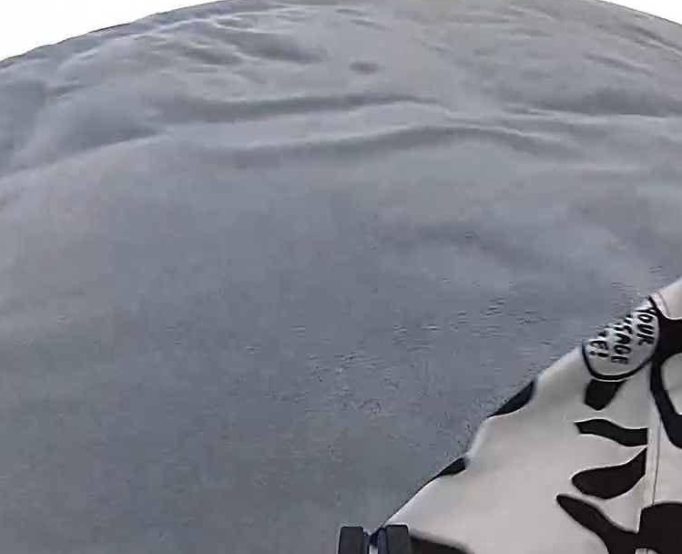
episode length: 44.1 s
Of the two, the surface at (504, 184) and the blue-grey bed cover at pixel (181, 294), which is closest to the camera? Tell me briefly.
Should be the blue-grey bed cover at pixel (181, 294).
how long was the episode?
44.1 s
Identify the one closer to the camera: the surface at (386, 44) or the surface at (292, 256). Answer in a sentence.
The surface at (292, 256) is nearer.
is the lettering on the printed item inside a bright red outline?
No, the outline around the lettering is black.
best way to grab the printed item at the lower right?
It looks like thin, flexible material, so pinch it gently at an edge and lift slowly.
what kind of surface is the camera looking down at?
It's a soft, slightly rumpled grey-blue fabric, like a blanket or bed cover.
